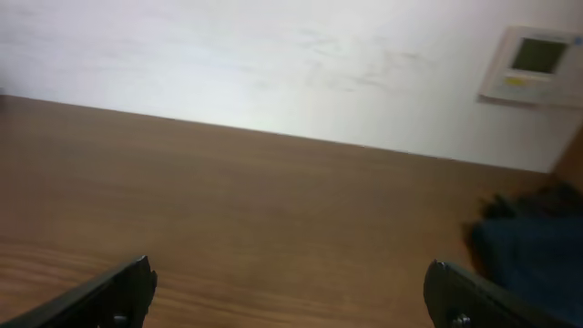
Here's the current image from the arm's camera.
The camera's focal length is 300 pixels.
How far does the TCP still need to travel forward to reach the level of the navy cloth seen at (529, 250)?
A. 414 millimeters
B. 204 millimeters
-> B
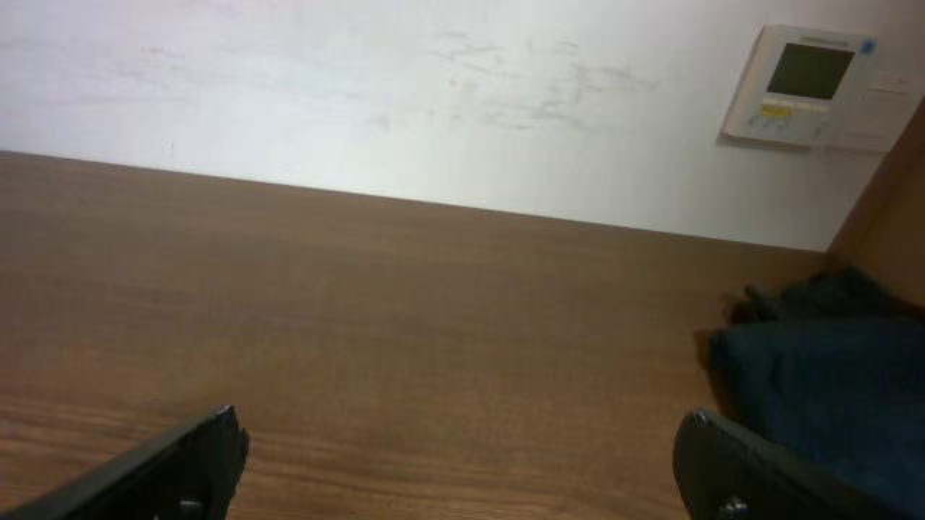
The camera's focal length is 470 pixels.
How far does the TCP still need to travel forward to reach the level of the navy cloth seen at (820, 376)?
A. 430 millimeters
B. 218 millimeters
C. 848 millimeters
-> B
